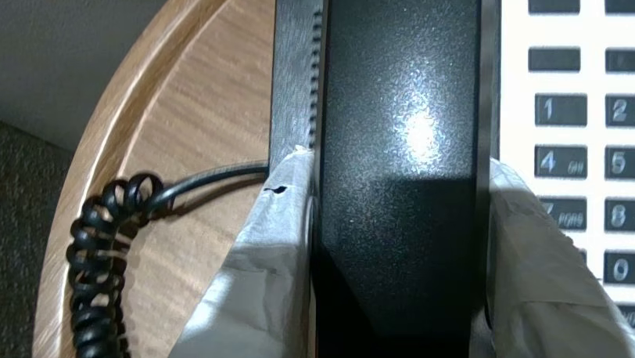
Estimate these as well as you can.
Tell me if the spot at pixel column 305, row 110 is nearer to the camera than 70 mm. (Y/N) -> N
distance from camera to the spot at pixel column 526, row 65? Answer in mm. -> About 151 mm
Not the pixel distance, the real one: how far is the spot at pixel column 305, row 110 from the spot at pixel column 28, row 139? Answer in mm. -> About 452 mm
